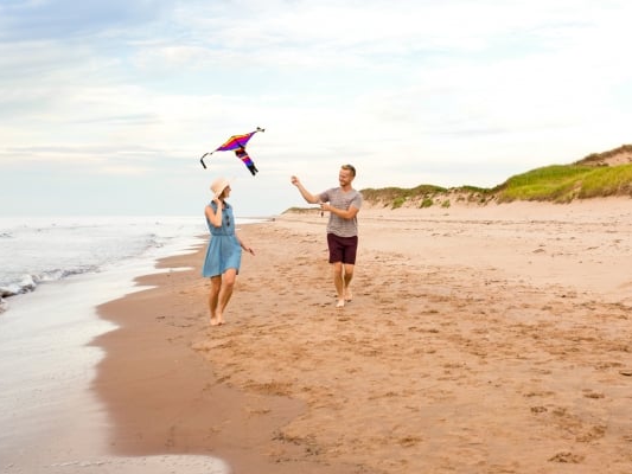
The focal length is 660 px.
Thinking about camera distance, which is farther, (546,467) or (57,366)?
(57,366)

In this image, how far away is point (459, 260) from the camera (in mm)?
14472

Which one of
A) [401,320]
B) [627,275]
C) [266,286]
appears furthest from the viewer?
[266,286]

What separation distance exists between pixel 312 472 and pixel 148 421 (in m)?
1.70

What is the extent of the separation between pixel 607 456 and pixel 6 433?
4094 mm

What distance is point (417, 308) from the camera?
9.05 meters

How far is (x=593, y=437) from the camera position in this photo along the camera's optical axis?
13.4 ft

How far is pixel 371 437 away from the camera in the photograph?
4387 mm

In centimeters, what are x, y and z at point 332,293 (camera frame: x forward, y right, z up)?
(1116, 28, -95)

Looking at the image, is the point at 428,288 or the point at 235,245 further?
the point at 428,288

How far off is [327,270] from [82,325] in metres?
6.07

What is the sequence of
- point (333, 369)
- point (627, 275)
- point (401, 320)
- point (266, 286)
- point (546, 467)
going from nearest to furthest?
1. point (546, 467)
2. point (333, 369)
3. point (401, 320)
4. point (627, 275)
5. point (266, 286)

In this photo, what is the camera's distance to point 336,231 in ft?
32.2

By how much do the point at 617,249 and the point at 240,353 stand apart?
929cm

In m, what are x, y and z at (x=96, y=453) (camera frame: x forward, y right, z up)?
(4.44, -1.45, -1.43)

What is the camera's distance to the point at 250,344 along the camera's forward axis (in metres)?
7.52

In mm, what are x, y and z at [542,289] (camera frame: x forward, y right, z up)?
(9856, 3382, -788)

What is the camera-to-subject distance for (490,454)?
395 cm

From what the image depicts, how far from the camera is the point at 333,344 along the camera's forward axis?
7165mm

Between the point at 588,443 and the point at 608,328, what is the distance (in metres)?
3.57

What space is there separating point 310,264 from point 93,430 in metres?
11.3

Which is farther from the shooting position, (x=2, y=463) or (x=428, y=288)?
(x=428, y=288)

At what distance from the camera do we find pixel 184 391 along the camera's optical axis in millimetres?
5875
